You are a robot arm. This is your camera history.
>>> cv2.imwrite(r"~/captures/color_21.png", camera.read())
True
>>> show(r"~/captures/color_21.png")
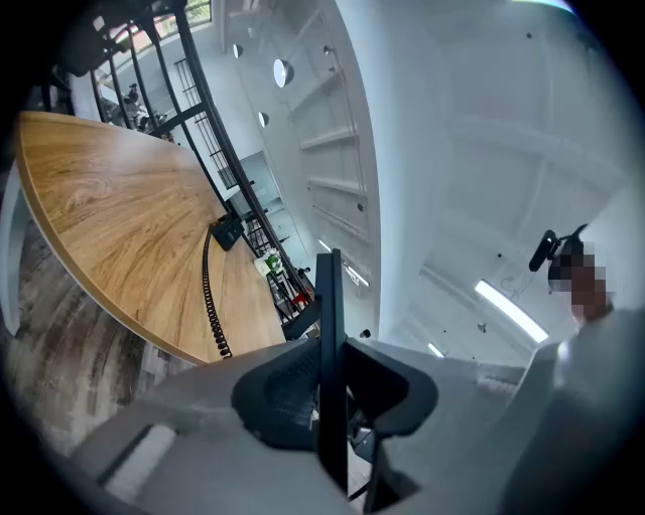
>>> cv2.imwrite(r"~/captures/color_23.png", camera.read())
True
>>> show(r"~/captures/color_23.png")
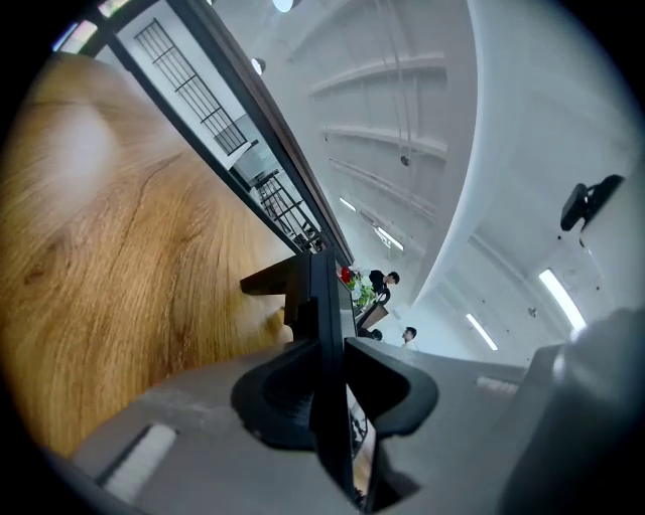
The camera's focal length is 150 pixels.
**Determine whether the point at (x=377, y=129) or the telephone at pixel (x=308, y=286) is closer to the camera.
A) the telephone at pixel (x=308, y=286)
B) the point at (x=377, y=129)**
A

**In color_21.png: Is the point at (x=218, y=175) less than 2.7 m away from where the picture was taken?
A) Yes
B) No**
B

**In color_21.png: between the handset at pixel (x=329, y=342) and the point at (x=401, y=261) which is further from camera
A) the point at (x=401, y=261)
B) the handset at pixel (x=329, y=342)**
A

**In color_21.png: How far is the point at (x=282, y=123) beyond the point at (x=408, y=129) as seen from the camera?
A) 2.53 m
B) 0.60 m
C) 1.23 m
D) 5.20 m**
A

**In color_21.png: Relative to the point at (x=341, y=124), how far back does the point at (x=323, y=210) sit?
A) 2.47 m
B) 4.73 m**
A

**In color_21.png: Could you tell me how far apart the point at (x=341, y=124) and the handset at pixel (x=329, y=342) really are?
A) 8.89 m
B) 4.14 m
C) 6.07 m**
B

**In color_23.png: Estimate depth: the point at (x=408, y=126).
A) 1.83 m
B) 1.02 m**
A

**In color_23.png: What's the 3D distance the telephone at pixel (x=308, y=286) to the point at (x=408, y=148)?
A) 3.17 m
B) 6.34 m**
A

